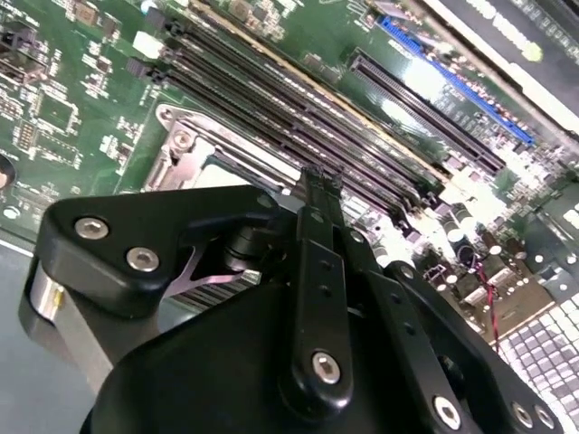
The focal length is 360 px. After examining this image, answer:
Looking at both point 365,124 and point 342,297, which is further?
point 365,124

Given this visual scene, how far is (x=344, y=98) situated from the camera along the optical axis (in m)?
0.16

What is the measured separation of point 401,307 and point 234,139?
0.12 meters

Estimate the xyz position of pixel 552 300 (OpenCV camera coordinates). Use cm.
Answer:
(13.5, 4.4, 18.1)

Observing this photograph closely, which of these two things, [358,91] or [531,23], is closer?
[531,23]

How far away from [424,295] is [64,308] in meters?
0.09

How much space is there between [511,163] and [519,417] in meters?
0.14

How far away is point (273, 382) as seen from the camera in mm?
63

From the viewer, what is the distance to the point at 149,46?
0.14 meters

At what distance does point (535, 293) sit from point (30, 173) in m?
0.28

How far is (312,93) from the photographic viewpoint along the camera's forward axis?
0.520 ft

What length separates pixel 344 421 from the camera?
61 mm

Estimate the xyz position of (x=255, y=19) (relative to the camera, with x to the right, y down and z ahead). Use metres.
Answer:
(-0.013, -0.080, 0.146)

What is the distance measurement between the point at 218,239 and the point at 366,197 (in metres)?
0.10

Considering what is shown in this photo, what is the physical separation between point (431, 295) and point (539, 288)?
12.2 cm

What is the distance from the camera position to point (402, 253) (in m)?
0.21

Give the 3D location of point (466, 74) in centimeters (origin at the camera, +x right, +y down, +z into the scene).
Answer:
(5.5, -4.4, 11.1)

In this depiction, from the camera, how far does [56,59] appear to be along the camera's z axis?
0.514 feet

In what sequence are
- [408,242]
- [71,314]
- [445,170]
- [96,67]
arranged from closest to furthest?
[71,314], [96,67], [445,170], [408,242]

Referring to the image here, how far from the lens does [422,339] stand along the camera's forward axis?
8.1cm

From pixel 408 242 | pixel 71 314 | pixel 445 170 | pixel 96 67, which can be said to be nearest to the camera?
pixel 71 314

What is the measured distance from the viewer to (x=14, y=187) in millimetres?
193

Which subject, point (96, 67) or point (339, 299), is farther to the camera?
point (96, 67)
